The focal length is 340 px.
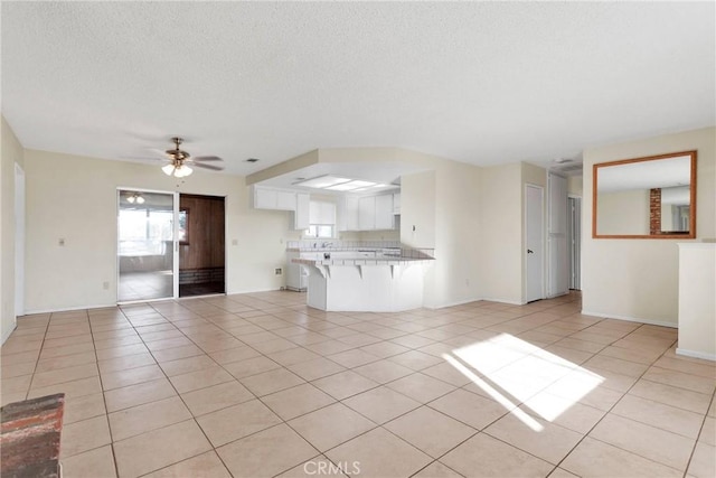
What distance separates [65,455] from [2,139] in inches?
151

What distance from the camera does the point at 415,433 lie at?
204 cm

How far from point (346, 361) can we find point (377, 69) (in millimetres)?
2559

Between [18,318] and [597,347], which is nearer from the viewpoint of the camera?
[597,347]

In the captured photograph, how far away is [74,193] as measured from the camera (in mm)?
5586

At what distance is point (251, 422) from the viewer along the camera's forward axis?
216cm

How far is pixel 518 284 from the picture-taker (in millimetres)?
5957

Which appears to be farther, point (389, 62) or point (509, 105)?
point (509, 105)

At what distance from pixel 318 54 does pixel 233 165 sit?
13.9ft

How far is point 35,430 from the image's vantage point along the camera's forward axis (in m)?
1.02

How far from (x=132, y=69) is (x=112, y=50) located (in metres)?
0.28

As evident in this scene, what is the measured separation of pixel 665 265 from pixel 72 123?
24.9 ft

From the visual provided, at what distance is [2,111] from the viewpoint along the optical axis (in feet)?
11.9

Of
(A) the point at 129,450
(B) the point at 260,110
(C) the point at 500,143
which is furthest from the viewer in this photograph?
(C) the point at 500,143

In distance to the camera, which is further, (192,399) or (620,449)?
(192,399)

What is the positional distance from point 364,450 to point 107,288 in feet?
19.3

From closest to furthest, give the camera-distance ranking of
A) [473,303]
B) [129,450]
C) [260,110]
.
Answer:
[129,450] < [260,110] < [473,303]

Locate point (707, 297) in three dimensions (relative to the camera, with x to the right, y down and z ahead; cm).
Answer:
(336, 56, 330)

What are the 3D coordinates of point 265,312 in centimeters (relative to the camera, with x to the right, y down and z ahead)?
(-145, 116, 540)

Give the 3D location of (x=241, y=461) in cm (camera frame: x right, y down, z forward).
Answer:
(-61, 115, 178)

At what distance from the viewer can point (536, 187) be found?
6.34 m

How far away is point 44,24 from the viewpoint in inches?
85.7

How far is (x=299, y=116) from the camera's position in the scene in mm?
3785
